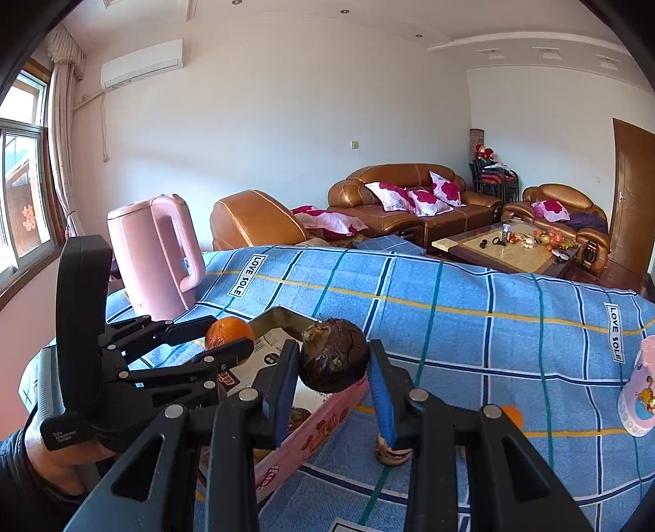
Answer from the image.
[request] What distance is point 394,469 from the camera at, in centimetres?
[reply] 15.9 centimetres
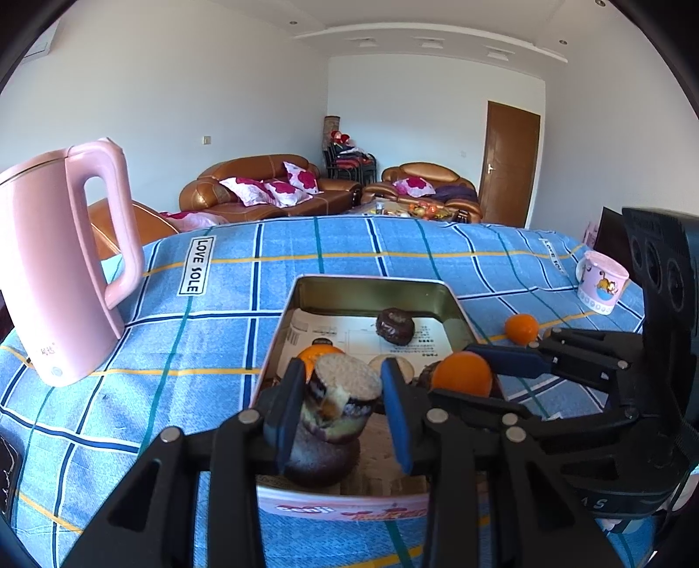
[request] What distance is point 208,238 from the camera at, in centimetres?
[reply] 32.1 centimetres
